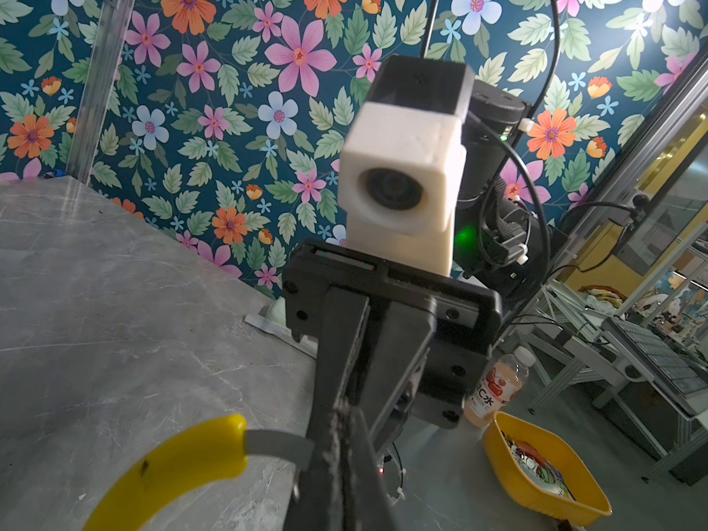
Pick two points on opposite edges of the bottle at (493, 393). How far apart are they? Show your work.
True size ≈ 19.9 cm
Edge pixels: (470, 421), (529, 350)
Size in the image = sqrt((529 - 470)^2 + (421 - 350)^2) = 92 px
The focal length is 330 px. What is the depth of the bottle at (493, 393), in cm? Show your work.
Distance = focal length * true size / size in the image = 330 * 19.9 / 92 = 71.4 cm
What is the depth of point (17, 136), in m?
0.629
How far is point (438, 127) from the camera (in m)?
0.094
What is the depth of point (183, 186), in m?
0.777
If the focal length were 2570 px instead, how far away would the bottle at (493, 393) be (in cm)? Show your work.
Distance = focal length * true size / size in the image = 2570 * 19.9 / 92 = 555.9 cm
